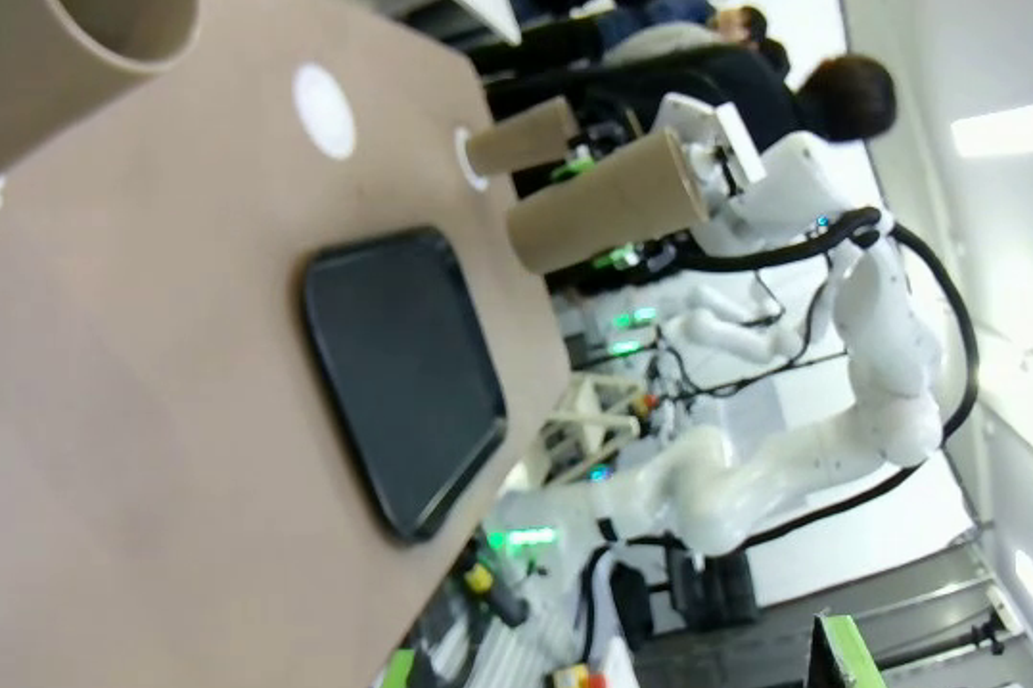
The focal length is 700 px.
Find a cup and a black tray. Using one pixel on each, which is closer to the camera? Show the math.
Cup: at (641, 196), depth: about 54.5 cm
Black tray: at (399, 345), depth: about 64.8 cm
Comparison: 54.5 < 64.8
Answer: cup
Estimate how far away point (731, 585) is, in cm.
361.3
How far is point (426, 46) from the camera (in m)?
0.909
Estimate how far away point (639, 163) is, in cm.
54.2
